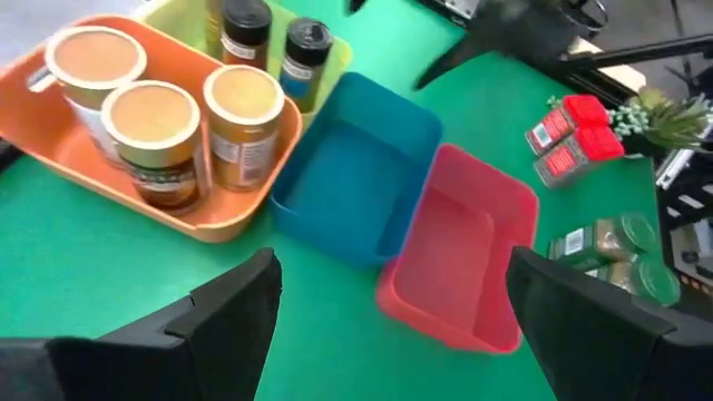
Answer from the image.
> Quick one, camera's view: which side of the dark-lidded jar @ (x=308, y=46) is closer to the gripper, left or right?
right
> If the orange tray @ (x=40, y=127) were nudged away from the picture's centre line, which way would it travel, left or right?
left
